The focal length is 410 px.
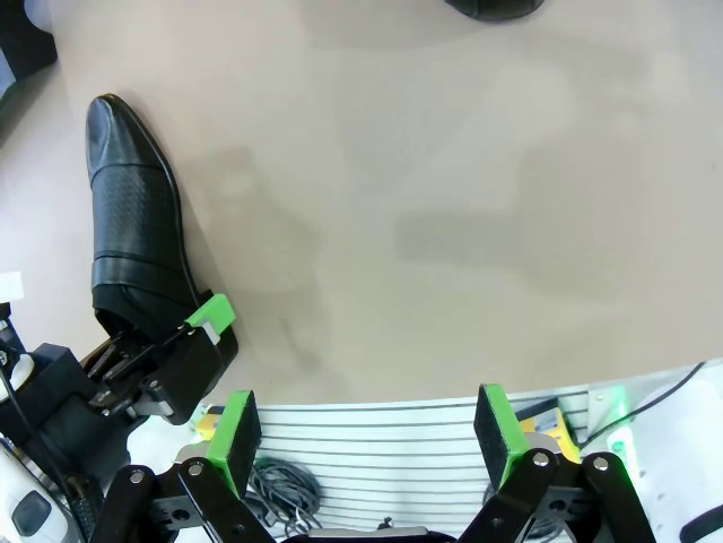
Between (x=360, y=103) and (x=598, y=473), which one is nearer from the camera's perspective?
(x=598, y=473)

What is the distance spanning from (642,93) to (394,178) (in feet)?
0.556

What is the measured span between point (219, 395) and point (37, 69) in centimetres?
40.3

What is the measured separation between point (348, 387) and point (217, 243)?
16.6 centimetres

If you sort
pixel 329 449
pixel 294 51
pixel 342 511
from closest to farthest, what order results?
pixel 294 51 → pixel 329 449 → pixel 342 511

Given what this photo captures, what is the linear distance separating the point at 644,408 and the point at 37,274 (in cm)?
81.5

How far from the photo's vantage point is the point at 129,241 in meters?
0.275

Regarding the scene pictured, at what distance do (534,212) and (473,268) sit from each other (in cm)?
5.6

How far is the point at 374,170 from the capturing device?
0.858ft

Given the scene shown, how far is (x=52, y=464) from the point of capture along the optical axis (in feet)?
0.488

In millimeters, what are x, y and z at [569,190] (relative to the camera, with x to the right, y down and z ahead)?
(128, -55, 227)

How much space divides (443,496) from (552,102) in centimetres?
58.2

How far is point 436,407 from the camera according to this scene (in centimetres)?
51.0

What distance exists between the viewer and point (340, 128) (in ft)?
0.839

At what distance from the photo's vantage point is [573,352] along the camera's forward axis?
0.270 meters

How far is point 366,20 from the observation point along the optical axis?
220 mm

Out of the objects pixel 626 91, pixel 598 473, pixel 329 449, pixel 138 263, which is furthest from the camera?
pixel 329 449

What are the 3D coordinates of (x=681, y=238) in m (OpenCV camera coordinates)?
(0.211, -0.027, 0.211)

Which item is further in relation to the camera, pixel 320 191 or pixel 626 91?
pixel 320 191

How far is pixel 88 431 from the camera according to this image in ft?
0.572

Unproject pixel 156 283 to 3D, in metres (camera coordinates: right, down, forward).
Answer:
(-0.155, 0.003, 0.284)

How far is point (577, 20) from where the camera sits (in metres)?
0.181
